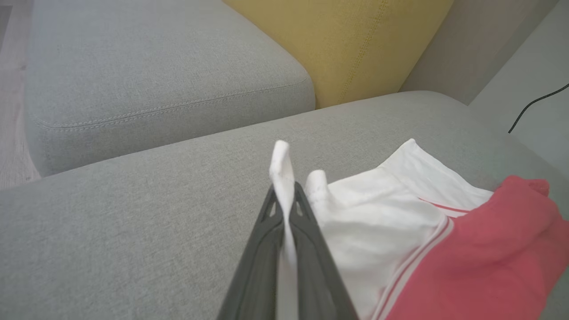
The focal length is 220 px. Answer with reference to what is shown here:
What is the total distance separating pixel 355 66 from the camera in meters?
0.51

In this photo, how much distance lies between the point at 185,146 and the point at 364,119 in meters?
0.28

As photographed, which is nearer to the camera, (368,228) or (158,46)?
(368,228)

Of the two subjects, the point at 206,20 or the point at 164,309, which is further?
the point at 206,20

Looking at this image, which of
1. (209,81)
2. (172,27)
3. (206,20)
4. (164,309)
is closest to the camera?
(164,309)

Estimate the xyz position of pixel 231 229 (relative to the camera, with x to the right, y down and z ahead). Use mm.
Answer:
(-47, 53, 193)

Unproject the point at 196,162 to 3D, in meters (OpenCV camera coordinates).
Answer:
(-0.100, -0.008, 0.246)

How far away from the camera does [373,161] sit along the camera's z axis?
11.32 inches

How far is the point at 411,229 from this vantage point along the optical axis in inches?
7.60

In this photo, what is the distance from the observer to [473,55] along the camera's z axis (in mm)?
547

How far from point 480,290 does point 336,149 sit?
0.20 m

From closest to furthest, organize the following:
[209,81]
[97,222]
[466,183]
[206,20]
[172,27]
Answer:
[97,222]
[466,183]
[209,81]
[172,27]
[206,20]

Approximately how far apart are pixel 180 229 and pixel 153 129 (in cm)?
23.5

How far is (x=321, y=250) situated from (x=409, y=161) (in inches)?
11.03

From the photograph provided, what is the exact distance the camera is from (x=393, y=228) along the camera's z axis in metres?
0.19

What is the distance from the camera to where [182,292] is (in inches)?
6.11

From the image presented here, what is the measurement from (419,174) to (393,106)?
0.20 meters

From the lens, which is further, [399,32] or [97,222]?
[399,32]

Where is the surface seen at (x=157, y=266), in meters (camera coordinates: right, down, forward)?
(-0.098, 0.075, 0.164)

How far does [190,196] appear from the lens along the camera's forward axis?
0.692 feet

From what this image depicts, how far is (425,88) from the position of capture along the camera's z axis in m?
0.66

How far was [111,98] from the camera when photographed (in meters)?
0.32

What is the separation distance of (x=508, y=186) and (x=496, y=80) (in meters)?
0.69
